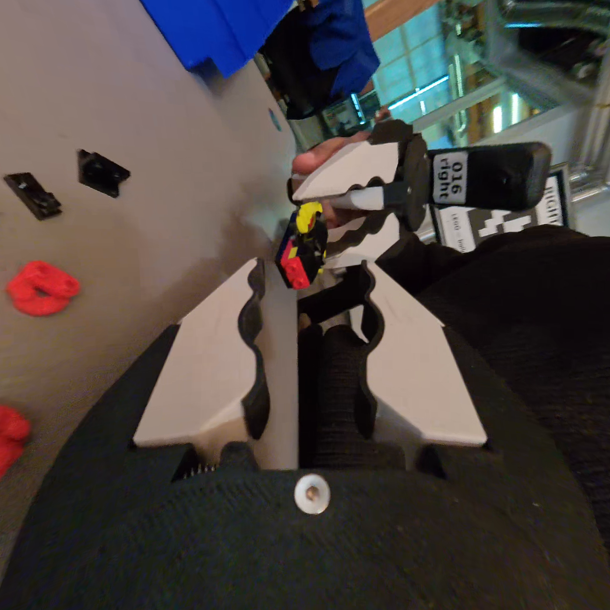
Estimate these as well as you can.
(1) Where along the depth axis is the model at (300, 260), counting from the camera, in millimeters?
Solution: Approximately 125 millimeters.
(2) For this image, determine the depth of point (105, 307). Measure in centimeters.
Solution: Somewhere near 12.3 centimeters.
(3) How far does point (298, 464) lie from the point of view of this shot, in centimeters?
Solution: It's about 21.2 centimeters away.
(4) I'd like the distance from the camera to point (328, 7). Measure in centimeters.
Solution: The camera is 180.5 centimeters from point (328, 7).
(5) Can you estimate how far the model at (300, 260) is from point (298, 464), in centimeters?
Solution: Estimated: 15.6 centimeters.
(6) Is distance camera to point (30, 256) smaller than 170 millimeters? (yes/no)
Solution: yes
